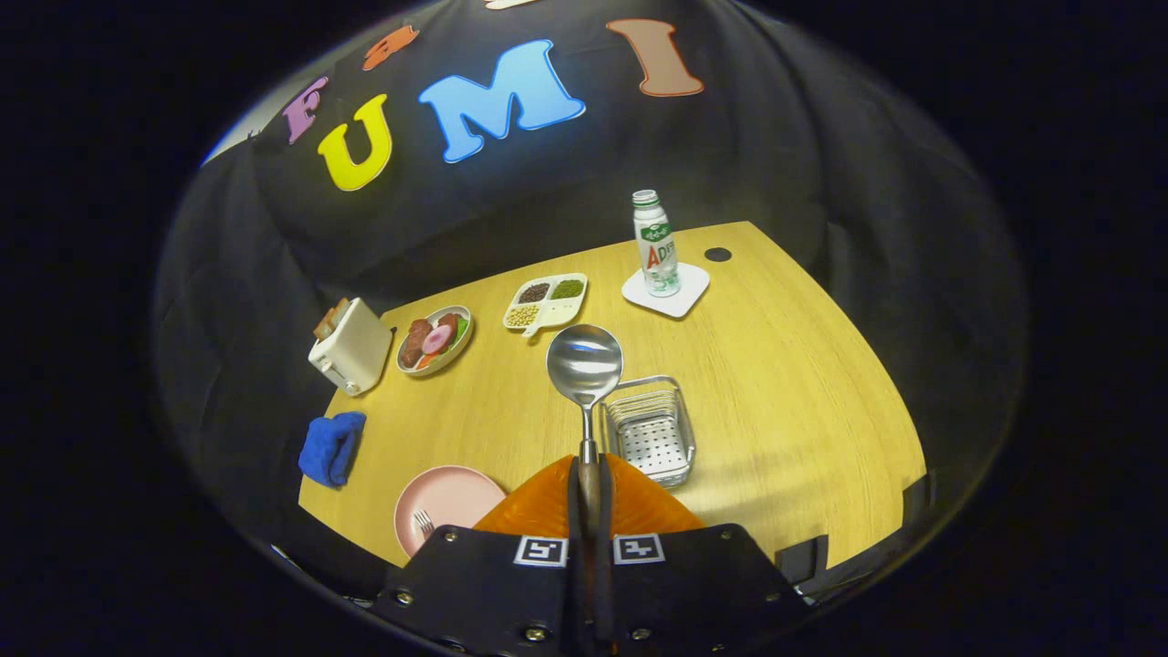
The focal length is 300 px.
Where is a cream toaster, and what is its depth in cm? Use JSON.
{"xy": [349, 348], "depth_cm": 49.5}
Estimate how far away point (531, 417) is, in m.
0.392
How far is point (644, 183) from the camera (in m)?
0.603
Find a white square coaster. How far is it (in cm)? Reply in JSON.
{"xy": [684, 296], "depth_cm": 47.2}
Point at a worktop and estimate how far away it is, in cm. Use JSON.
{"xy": [803, 383], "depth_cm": 30.0}
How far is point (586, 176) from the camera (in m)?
0.595
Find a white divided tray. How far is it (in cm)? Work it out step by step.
Location: (545, 304)
Opposite edges: (504, 319), (587, 287)
Size in pixels = sqrt((587 - 504)**2 + (319 - 287)**2) = 89 px
Physical size ~ 17.8 cm
Depth = focal length * physical size / size in pixels = 300 * 17.8 / 89 = 60.0 cm
